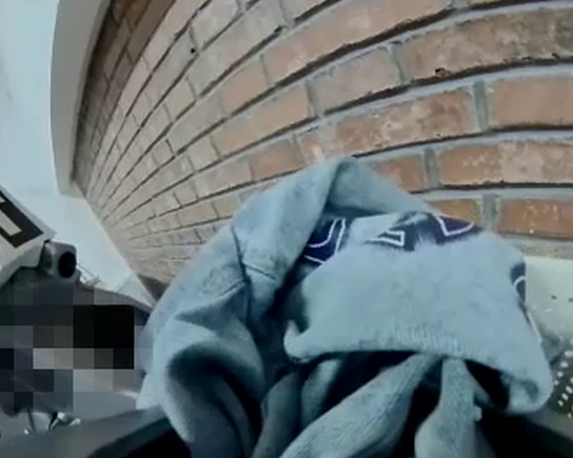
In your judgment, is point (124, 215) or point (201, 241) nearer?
point (201, 241)

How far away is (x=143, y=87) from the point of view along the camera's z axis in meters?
0.568

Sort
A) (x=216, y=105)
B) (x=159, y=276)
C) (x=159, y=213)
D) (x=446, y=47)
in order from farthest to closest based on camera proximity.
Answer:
(x=159, y=276)
(x=159, y=213)
(x=216, y=105)
(x=446, y=47)

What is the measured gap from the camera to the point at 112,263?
192.3 centimetres

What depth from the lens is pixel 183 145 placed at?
1.886ft

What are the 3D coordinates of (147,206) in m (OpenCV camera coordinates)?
(-0.492, -0.090, 0.932)

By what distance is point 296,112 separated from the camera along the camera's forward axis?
0.349 meters

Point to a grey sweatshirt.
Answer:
(375, 357)

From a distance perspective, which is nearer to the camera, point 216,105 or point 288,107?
point 288,107

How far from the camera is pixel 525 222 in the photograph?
0.210 meters

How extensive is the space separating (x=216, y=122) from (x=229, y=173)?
95 millimetres

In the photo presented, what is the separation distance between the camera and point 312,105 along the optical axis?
32.9cm

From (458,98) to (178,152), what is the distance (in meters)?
0.560

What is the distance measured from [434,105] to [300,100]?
0.169m

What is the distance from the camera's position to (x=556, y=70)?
0.139m

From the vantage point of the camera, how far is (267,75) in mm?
351

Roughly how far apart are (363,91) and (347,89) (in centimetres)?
2.0

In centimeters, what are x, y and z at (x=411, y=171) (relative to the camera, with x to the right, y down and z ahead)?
(14.0, -7.1, 28.1)
